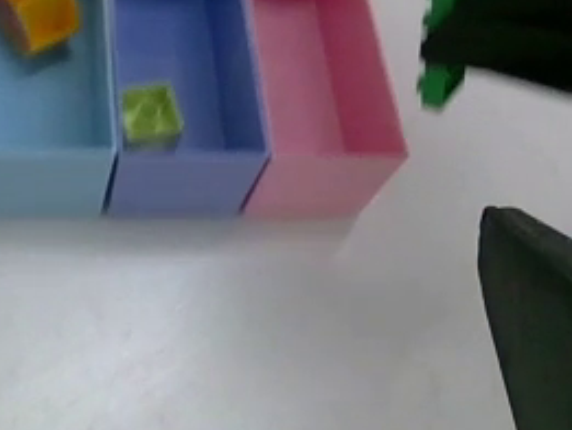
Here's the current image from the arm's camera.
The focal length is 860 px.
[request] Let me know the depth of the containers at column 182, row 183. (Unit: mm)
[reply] 432
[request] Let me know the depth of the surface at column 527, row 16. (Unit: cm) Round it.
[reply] 33
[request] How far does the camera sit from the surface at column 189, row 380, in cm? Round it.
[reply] 44
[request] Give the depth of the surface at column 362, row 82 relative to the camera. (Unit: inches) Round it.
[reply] 19
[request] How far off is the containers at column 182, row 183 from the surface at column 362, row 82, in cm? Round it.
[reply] 13
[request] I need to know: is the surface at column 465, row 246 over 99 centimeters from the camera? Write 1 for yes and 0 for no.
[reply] 0
